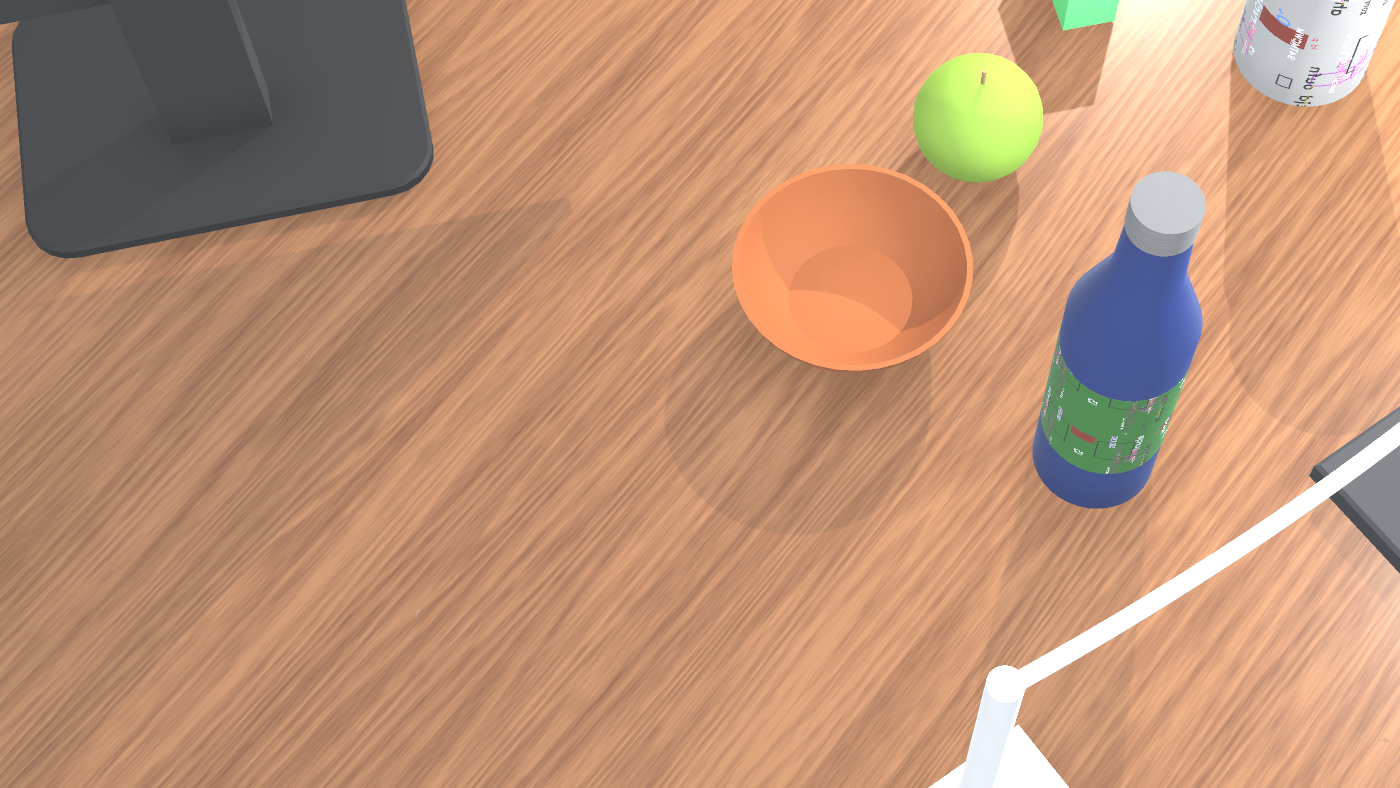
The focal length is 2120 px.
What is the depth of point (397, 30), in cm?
117.9
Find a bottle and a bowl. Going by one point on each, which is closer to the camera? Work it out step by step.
Bottle: pixel (1123, 352), depth ~ 91.2 cm
Bowl: pixel (852, 268), depth ~ 110.6 cm
Depths: 91.2 < 110.6
Answer: bottle
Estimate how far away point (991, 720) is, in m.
0.792
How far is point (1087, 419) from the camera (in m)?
0.966
